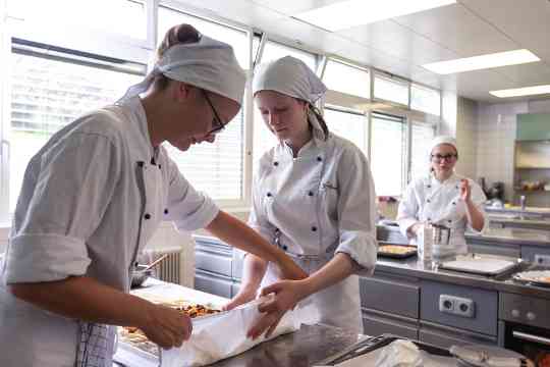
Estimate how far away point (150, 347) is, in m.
1.406
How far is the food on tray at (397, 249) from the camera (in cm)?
284.4
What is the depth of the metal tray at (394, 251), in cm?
270.7
